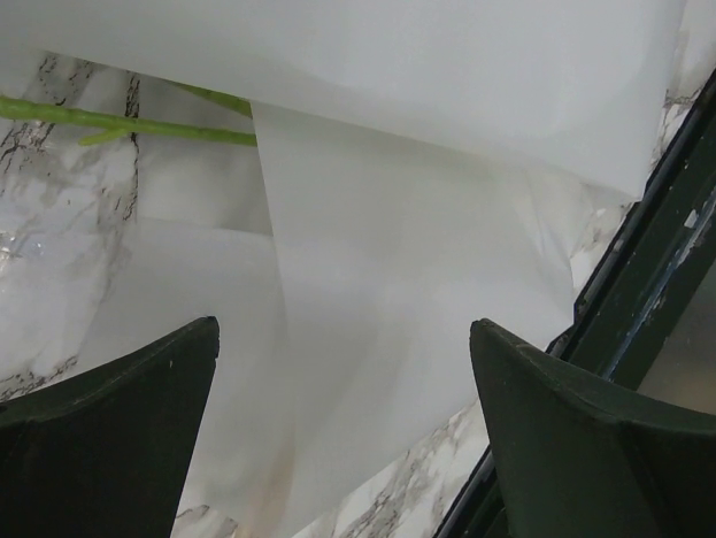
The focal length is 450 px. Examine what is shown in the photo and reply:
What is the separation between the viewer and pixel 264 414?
234 millimetres

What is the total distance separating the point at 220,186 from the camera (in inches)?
7.43

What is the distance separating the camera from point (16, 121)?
0.151 metres

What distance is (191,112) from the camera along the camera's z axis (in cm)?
17.5

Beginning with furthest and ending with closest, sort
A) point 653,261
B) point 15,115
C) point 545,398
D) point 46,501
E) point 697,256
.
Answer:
point 697,256 > point 653,261 > point 15,115 > point 545,398 > point 46,501

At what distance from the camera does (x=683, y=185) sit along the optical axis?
36.4 cm

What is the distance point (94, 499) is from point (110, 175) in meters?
0.125

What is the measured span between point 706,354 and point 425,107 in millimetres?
506

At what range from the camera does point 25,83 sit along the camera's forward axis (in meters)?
0.149

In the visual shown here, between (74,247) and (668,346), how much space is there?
495 millimetres

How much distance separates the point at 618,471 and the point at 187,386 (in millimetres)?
104

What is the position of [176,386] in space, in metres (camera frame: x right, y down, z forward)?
(-0.047, 0.031, 0.117)

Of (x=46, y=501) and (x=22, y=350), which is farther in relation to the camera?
(x=22, y=350)

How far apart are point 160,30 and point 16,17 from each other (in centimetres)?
6.7

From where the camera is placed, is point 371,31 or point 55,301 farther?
point 55,301

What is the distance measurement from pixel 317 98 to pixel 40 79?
0.316ft

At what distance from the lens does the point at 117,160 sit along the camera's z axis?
0.552 feet

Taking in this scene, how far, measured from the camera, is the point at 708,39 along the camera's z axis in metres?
0.319

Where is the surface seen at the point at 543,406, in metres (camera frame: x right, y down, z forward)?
(0.038, 0.028, 0.091)

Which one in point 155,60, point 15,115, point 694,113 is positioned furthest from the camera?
point 694,113

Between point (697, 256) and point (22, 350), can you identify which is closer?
point (22, 350)

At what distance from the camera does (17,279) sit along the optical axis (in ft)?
0.539

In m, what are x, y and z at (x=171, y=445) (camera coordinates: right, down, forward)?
(-0.048, 0.045, 0.115)
